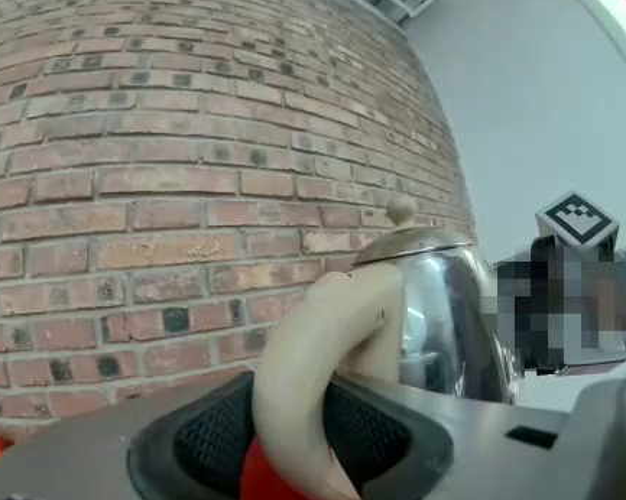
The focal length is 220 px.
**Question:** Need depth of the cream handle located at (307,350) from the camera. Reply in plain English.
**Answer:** The z-distance from the camera to the cream handle located at (307,350) is 88 millimeters.

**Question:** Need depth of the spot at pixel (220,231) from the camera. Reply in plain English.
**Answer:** The z-distance from the camera to the spot at pixel (220,231) is 349 millimeters.

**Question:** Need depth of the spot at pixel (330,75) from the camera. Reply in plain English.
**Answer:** The z-distance from the camera to the spot at pixel (330,75) is 575 millimeters.

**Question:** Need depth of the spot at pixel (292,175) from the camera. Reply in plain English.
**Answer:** The z-distance from the camera to the spot at pixel (292,175) is 445 millimeters.

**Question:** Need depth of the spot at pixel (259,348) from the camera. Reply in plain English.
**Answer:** The z-distance from the camera to the spot at pixel (259,348) is 355 millimeters.

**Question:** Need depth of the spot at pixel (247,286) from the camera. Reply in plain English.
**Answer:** The z-distance from the camera to the spot at pixel (247,286) is 361 millimeters.

